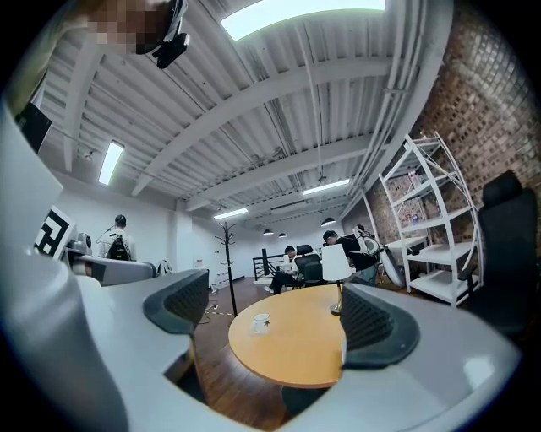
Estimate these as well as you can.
- Depth of point (215, 110) from the viewer? Answer in feet. No need to be exact. Just the number.
= 4
- the camera and point (281, 310) more than 5 feet apart? True or false?
= false
- Does the camera see point (279, 308) from a shorter distance than point (330, 157)? True or false?
= true
- What's the camera depth reading for point (351, 133)? Answer in feet. No need to be exact. Just the number.
= 7
